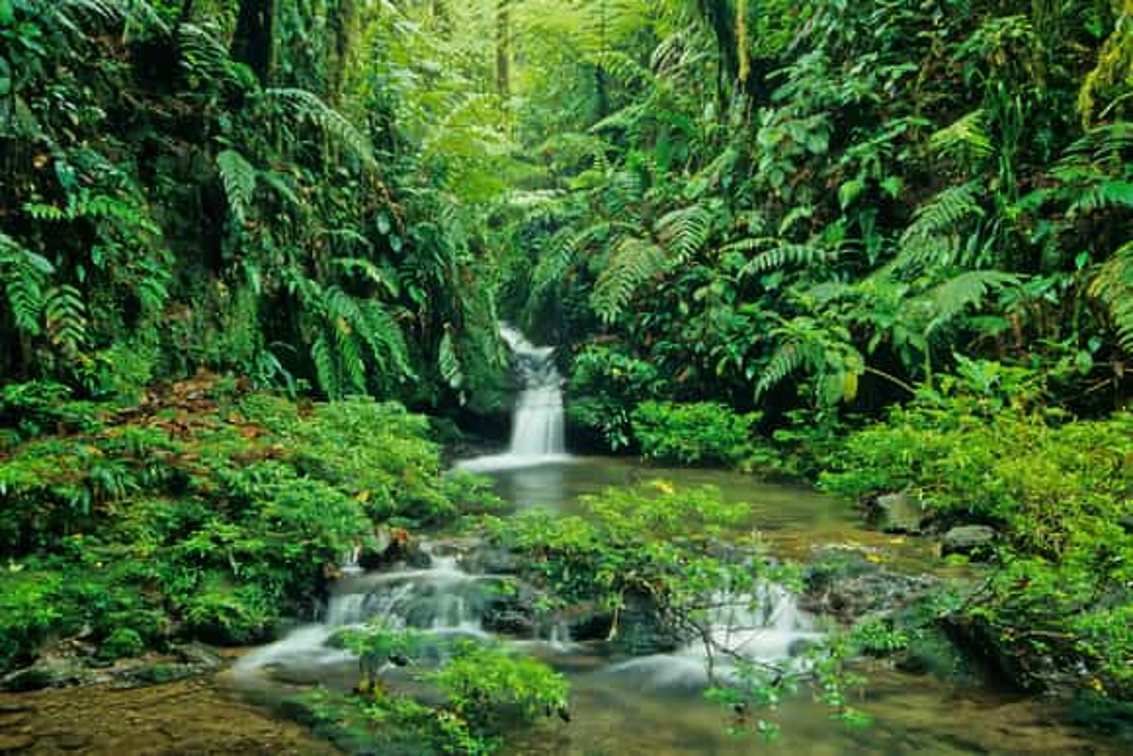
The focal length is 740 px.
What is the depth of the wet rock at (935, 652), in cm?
321.5
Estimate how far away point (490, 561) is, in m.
4.184
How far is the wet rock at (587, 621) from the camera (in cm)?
367.8
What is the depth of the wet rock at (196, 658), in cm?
310.7
